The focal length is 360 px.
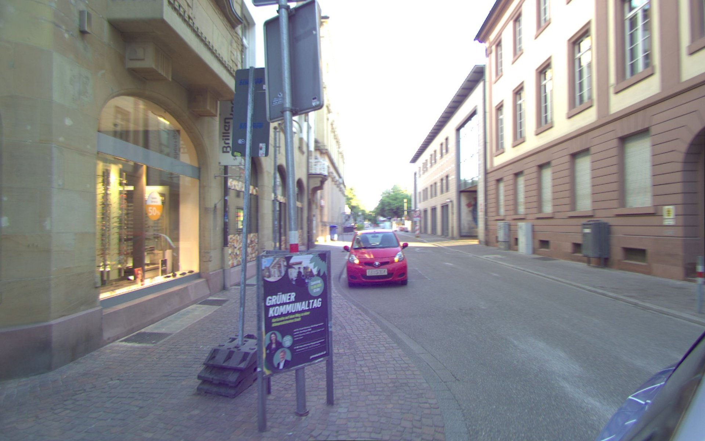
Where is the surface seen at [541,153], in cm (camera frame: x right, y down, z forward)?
(887, -276, 1672)

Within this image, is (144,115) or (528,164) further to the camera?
(528,164)

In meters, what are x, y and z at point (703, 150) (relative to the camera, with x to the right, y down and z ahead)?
(8.84, -1.56, 9.06)

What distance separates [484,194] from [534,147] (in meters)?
7.88

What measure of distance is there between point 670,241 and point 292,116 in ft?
36.9

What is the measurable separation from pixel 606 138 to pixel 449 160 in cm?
2285

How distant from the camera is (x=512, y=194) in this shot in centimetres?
2002

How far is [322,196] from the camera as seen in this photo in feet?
96.4

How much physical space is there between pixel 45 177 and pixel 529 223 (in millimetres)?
17956

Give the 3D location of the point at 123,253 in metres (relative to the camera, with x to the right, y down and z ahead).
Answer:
(-3.37, 0.54, 5.48)

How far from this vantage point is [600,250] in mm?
11831

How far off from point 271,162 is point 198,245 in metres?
5.52

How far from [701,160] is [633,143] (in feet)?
7.55

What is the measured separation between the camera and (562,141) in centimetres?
1486

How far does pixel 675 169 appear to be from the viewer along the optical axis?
374 inches

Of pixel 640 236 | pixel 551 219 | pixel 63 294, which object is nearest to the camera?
pixel 63 294

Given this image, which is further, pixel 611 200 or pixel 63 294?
pixel 611 200

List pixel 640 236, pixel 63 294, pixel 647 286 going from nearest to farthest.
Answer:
pixel 63 294
pixel 647 286
pixel 640 236

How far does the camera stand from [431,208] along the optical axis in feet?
147

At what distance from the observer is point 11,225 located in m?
3.56

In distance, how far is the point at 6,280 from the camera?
354 cm

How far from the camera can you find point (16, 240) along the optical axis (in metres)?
3.58
